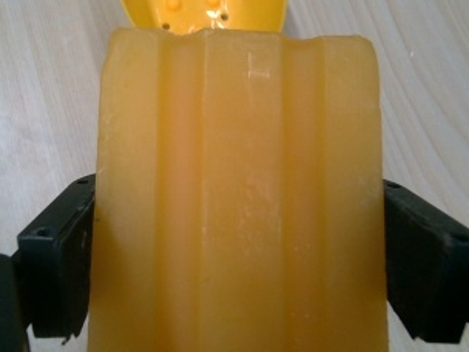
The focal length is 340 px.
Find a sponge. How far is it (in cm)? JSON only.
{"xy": [238, 198], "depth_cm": 7.5}
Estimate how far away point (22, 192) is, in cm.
17.7
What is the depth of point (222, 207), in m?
0.07
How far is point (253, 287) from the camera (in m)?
0.07
